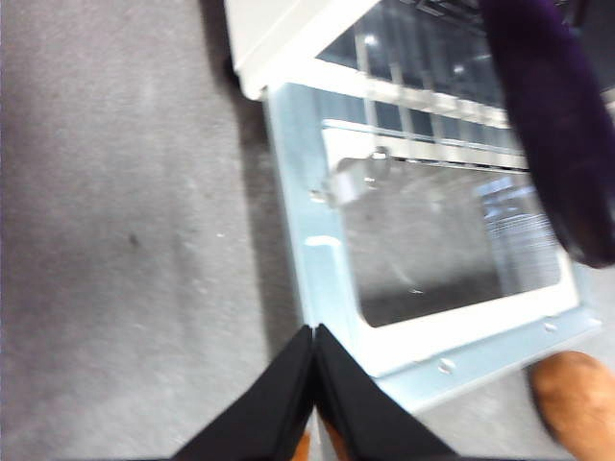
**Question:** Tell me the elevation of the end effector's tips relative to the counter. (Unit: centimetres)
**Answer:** 9.5cm

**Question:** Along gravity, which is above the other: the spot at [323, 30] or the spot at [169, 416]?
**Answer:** The spot at [323, 30]

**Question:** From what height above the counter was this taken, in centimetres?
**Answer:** 19.6cm

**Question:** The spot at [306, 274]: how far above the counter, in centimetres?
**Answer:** 4.0cm

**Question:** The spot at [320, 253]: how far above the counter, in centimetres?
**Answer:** 4.0cm

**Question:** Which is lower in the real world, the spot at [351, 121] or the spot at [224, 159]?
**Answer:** The spot at [224, 159]

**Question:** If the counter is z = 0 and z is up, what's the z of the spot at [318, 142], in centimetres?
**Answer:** 4.0cm

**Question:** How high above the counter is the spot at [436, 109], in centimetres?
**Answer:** 2.8cm

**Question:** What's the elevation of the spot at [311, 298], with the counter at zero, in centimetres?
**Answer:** 4.0cm

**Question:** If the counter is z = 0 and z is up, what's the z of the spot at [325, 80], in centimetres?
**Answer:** 4.6cm

